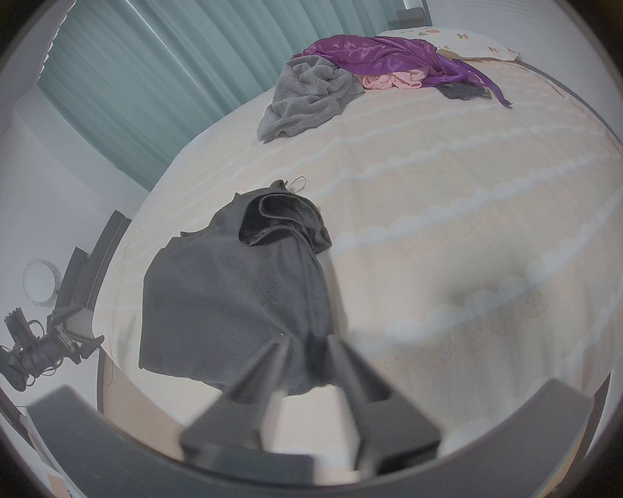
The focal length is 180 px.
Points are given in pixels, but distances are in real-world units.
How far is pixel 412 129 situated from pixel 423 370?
257mm

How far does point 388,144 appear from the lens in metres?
0.186

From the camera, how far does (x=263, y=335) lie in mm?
137

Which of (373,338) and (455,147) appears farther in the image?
(455,147)

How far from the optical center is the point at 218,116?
121.1cm

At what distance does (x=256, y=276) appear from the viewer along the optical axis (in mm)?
160

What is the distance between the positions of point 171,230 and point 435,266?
0.459 metres

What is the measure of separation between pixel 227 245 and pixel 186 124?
187.9 centimetres

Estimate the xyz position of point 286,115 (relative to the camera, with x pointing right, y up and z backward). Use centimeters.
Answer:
(-4.1, 22.5, -25.2)

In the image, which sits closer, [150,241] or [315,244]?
[315,244]

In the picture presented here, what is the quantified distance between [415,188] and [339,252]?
94 mm

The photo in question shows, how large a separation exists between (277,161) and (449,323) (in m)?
0.289

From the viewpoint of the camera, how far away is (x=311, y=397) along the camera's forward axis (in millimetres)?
102

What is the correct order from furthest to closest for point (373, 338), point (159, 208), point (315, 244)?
point (159, 208) > point (315, 244) > point (373, 338)

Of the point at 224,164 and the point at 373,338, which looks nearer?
the point at 373,338

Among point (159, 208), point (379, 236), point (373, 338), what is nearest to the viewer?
point (373, 338)

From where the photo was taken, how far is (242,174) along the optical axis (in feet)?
0.963

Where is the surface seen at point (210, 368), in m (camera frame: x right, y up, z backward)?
(-0.100, -0.120, -0.141)

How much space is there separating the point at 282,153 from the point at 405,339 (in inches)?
11.75

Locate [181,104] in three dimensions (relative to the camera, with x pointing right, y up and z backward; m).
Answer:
(-1.132, 1.274, -1.037)

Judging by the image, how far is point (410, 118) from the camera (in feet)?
0.650

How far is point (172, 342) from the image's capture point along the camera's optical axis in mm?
168

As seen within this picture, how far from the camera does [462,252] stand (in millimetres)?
106
